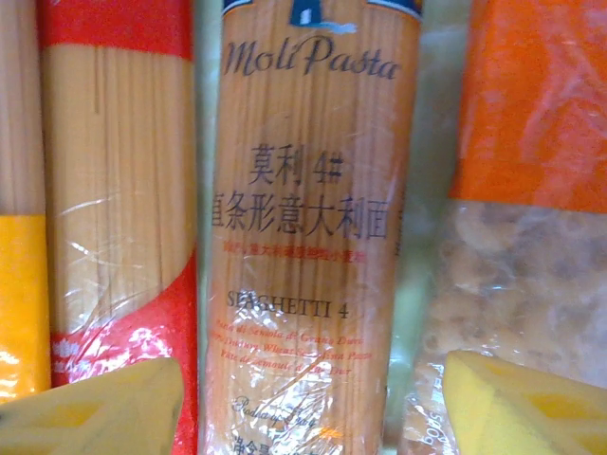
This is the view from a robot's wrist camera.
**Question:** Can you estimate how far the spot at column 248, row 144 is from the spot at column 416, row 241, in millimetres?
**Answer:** 82 mm

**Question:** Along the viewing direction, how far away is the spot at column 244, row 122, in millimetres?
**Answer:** 138 mm

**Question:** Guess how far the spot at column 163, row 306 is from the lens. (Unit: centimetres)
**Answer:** 15.1 cm

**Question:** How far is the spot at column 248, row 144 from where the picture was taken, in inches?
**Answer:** 5.4 in

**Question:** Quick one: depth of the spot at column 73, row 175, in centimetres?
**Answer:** 14.3 cm

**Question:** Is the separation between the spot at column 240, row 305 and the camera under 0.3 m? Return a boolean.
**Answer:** true

